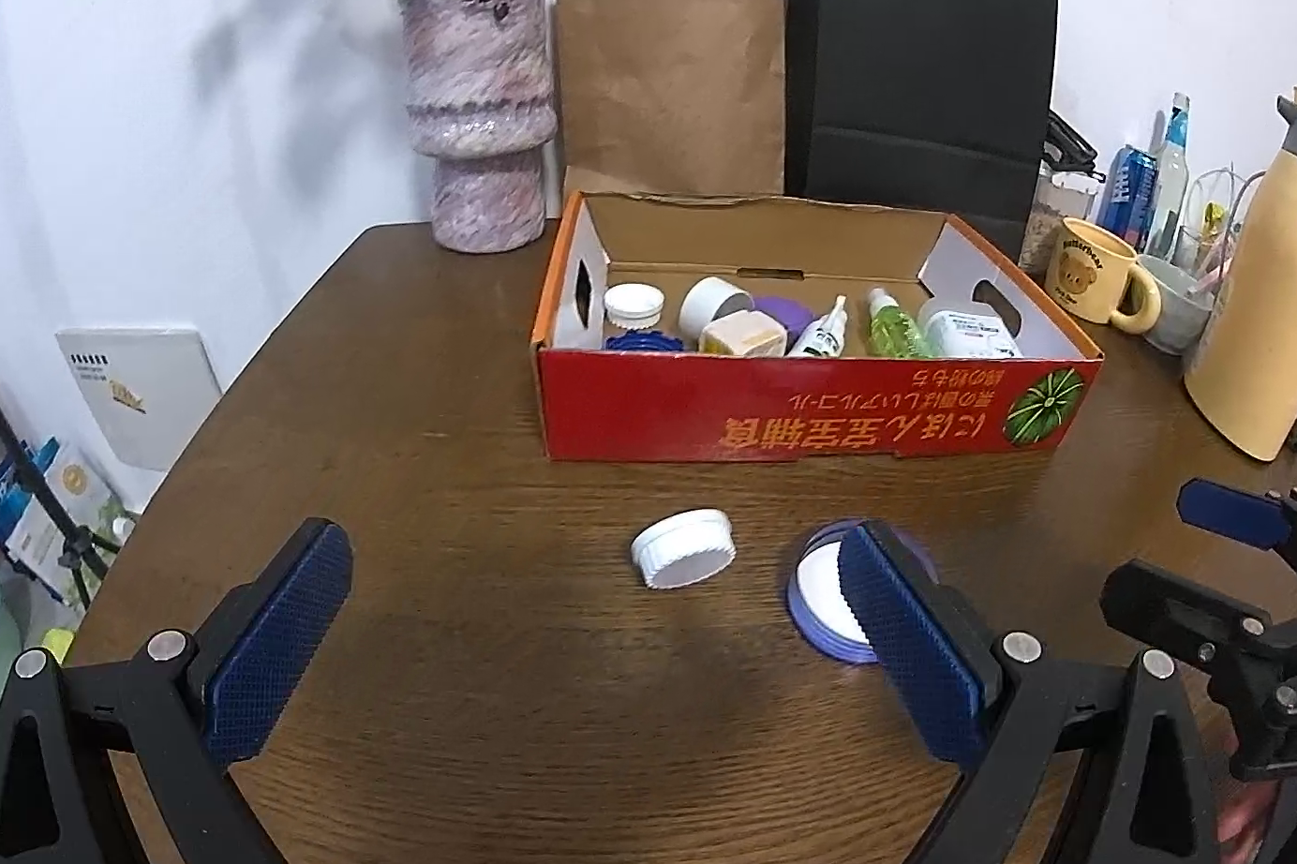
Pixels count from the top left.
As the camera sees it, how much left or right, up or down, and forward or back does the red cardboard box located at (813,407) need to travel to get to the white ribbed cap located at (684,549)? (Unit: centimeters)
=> 7 cm left, 5 cm down and 6 cm back.
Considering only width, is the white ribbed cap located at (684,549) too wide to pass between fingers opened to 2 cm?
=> Yes.
